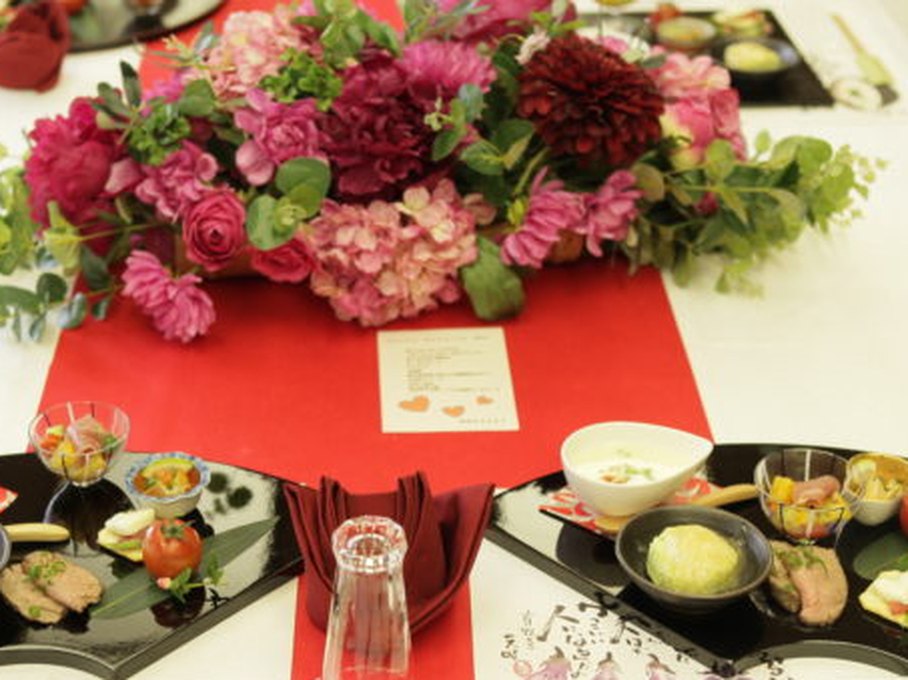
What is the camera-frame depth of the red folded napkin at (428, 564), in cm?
113.4
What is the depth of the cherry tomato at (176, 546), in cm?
115.3
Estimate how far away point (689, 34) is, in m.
2.145
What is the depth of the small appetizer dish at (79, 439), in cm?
126.6
